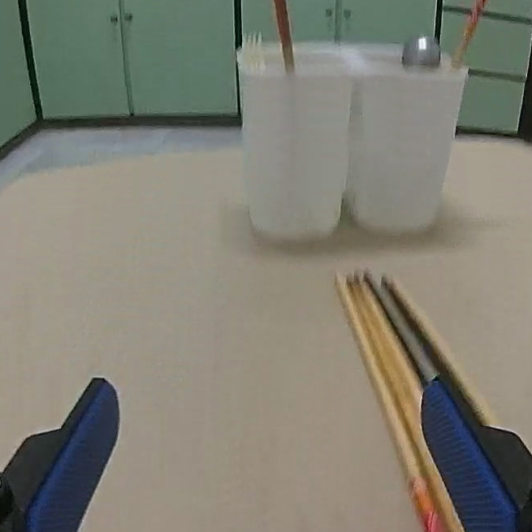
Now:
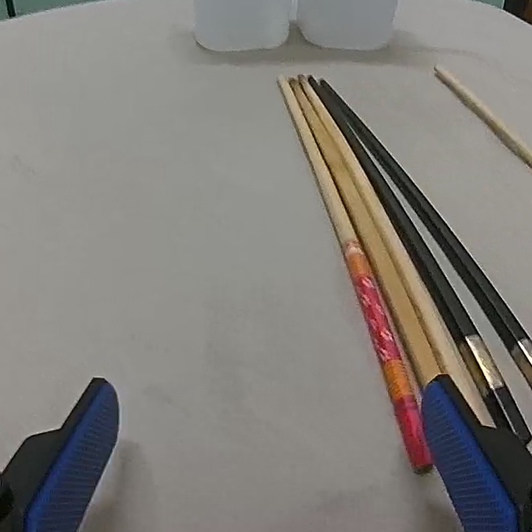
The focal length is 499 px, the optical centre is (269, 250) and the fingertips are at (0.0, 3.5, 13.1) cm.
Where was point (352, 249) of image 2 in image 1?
[417, 488]
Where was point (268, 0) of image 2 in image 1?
[322, 190]
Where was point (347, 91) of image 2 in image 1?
[402, 287]
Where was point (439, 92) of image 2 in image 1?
[487, 281]
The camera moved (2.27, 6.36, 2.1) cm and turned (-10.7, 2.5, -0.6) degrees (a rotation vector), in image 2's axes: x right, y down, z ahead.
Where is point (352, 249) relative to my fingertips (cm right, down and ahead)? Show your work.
Same point in image 1: (417, 488)
Lens distortion: too large to triangulate
Estimated depth ≈ 18.4 cm
Right of the camera = (x − centre x) × depth / focal length = (352 − 269) × 18.4 / 499 = 3.1 cm
Down from the camera = (y − centre y) × depth / focal length = (249 − 250) × 18.4 / 499 = 0.0 cm
Offset = (right, down, depth) − fingertips = (3.1, 0.0, 18.4) − (0.0, 3.5, 13.1) = (3.1, -3.5, 5.3) cm
Between the fingers? no
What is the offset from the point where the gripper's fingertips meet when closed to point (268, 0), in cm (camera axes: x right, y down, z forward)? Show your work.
Same point in image 1: (322, 190)
Lens distortion: too large to triangulate
Estimated depth ≈ 30.0 cm
Right of the camera ≈ -0.1 cm
Down from the camera ≈ -16.5 cm
Offset = (right, down, depth) − fingertips = (-0.1, -16.5, 30.0) − (0.0, 3.5, 13.1) = (-0.1, -20.0, 16.9) cm
Between the fingers? no
